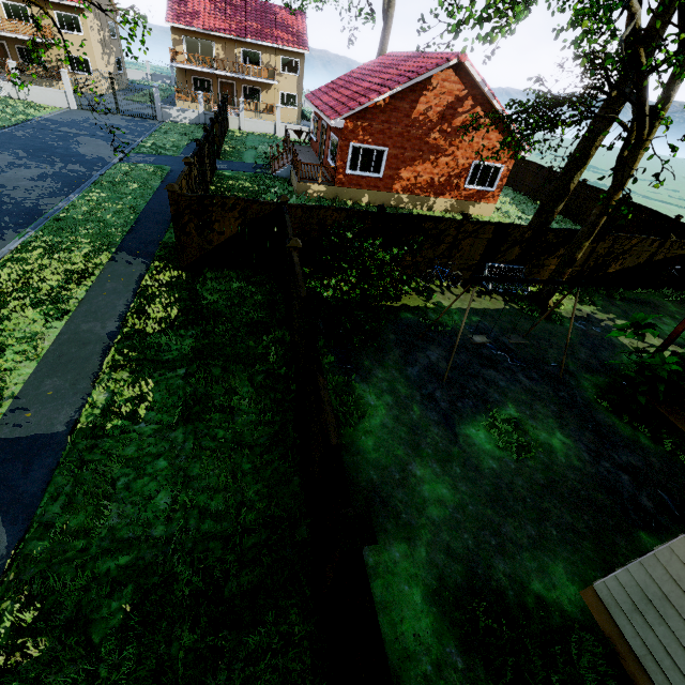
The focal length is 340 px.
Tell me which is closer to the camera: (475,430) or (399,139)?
(475,430)

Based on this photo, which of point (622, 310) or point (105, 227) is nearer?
point (105, 227)

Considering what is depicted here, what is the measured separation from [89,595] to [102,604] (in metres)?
0.22

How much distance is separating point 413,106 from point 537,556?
726 inches

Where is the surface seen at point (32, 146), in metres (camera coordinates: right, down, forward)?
(-16.88, -10.70, 18.66)

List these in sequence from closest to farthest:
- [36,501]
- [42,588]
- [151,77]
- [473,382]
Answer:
[42,588] → [36,501] → [473,382] → [151,77]

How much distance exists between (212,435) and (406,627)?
431cm

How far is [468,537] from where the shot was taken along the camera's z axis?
5586mm

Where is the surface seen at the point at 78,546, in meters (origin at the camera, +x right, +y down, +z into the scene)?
(-3.71, 2.87, 4.82)

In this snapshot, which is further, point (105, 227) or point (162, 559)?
point (105, 227)

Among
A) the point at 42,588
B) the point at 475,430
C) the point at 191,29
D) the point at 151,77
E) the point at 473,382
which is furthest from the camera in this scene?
the point at 151,77

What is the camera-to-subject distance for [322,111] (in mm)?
17641

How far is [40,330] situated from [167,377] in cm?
350

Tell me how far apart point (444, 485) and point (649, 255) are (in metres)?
14.9

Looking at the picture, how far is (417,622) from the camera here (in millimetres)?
4602

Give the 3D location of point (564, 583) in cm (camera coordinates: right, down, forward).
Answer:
(346, 376, 533)

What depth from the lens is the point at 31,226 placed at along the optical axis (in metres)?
11.9

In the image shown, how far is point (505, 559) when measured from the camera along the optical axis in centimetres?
544

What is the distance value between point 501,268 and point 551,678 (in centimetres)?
1181

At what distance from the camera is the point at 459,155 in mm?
18422

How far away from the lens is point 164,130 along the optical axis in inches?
1037

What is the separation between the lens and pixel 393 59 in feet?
66.4

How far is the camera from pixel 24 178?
1505 centimetres
